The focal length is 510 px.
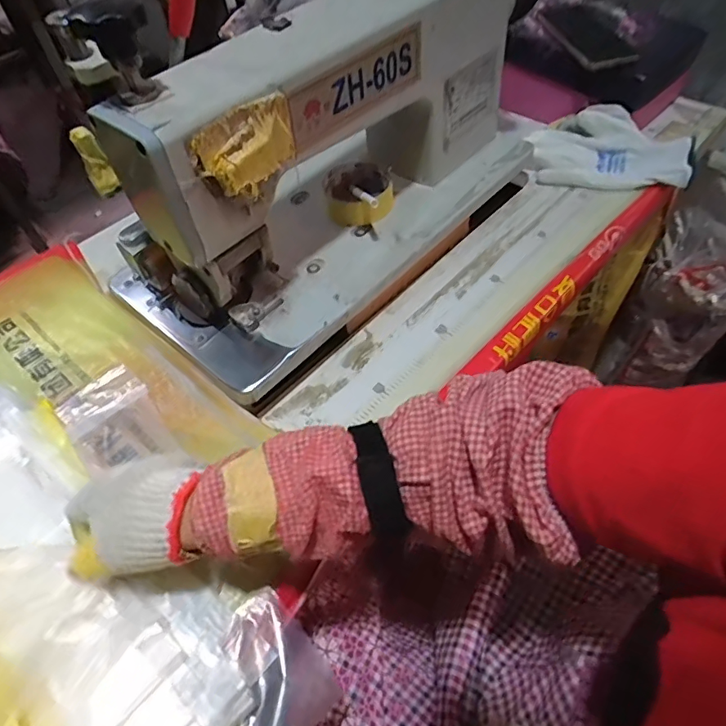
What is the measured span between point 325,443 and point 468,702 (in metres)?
0.279

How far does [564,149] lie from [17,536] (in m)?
0.740

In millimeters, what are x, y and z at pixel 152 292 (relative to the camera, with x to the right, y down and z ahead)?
(-222, -75, 543)

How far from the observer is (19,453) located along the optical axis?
0.428 metres

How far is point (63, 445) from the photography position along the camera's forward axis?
17.76 inches

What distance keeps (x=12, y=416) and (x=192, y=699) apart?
0.296 metres

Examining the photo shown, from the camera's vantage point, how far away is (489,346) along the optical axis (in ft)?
1.726

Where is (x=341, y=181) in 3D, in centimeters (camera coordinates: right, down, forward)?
(-2.6, -21.7, 61.2)

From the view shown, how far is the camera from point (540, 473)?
0.279 metres

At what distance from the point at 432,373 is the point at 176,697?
13.38 inches

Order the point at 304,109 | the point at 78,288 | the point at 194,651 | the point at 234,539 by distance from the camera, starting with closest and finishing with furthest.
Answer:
the point at 234,539 → the point at 194,651 → the point at 304,109 → the point at 78,288

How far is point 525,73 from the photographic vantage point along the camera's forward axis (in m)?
0.767

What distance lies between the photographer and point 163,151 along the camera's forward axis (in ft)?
1.151

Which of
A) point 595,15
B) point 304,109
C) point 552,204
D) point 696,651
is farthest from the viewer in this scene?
point 595,15

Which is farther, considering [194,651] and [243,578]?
[243,578]

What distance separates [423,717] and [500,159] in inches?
23.82

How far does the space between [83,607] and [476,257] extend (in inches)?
19.76

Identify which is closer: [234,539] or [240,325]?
[234,539]

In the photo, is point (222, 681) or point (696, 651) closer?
point (696, 651)

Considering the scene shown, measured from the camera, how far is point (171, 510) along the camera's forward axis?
0.315 metres

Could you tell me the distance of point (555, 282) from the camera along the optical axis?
0.579 meters

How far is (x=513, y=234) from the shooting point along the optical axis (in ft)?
2.089

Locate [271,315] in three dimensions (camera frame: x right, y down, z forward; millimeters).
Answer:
(-90, -46, 506)
